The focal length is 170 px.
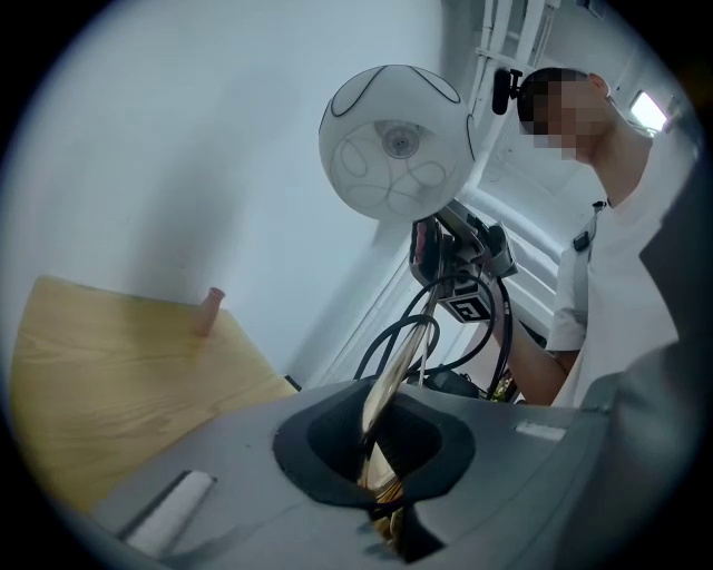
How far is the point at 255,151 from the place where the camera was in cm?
34.1

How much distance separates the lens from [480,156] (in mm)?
980

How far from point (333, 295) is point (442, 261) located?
47.14 inches

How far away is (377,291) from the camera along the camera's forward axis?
46.70 inches

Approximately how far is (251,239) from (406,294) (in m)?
0.988

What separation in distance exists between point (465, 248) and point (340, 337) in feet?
3.521

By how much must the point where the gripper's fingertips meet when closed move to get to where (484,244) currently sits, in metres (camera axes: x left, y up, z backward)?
(-0.161, 0.109, -0.084)

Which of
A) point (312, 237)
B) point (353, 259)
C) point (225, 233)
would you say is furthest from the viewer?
point (353, 259)

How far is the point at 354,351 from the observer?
3.714 feet

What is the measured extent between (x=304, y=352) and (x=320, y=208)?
1148 millimetres

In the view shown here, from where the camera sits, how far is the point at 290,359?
50.70 inches

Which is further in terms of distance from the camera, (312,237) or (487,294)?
(312,237)

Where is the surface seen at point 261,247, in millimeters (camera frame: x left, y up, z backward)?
(357, 138, -558)

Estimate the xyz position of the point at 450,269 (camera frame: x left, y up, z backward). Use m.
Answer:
(-0.130, 0.022, -0.221)

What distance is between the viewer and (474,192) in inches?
34.95

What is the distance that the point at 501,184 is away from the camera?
125.5 centimetres

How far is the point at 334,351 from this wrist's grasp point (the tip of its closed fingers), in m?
1.127

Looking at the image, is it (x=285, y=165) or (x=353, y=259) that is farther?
(x=353, y=259)

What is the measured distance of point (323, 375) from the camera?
3.680 ft

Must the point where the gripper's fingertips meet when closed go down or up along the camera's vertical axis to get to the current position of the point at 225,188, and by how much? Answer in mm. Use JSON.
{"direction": "up", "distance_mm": 308}

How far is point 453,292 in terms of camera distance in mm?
202

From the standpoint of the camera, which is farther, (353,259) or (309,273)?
(353,259)

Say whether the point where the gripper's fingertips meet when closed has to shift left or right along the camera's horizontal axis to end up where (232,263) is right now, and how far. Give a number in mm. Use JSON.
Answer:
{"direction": "left", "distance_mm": 432}

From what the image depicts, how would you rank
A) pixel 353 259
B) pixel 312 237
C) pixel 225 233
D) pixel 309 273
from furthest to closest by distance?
pixel 353 259
pixel 309 273
pixel 312 237
pixel 225 233

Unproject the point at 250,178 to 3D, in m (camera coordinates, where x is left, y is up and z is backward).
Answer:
(0.307, 0.302, -0.379)

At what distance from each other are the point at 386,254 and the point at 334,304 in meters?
0.610

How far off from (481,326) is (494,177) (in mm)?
1520
